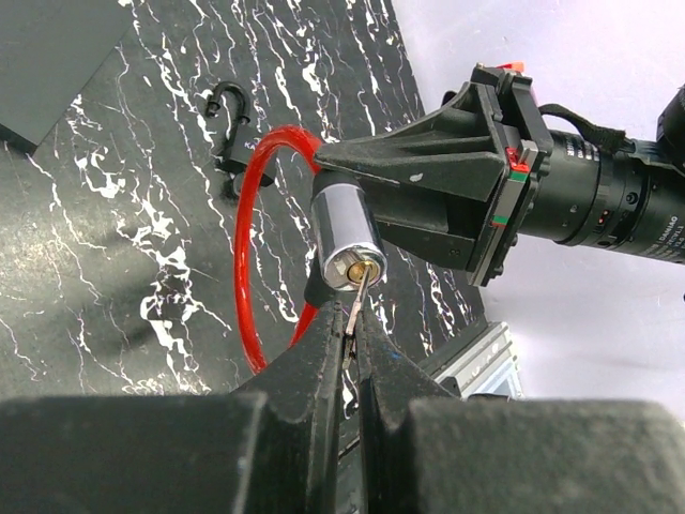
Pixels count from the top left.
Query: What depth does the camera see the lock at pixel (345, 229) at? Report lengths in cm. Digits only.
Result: 16.9
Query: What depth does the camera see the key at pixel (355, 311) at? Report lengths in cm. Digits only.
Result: 13.7
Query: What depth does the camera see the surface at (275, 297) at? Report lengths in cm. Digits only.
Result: 51.0
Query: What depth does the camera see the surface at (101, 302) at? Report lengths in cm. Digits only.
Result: 39.0
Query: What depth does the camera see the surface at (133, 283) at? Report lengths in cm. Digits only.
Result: 41.0
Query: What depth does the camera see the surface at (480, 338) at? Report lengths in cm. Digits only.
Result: 77.6
